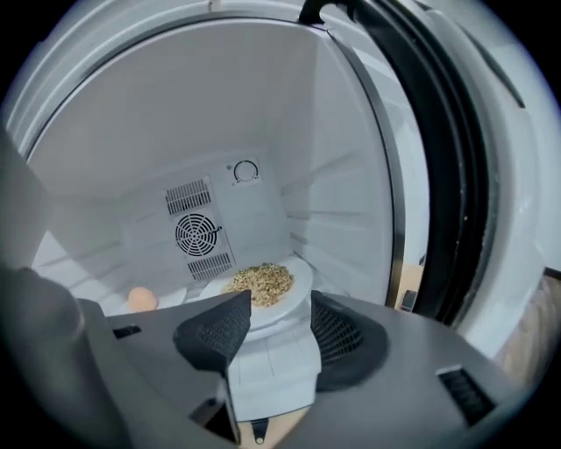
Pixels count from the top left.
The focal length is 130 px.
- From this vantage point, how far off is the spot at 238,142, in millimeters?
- Around 198 mm
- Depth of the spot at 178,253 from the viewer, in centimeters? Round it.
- Around 22 cm
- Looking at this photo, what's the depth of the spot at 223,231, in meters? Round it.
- Around 0.24 m
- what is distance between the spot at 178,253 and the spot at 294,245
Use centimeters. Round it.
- Around 23 cm
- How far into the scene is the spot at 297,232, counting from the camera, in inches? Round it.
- Around 8 in
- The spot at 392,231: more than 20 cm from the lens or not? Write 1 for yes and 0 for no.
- 0
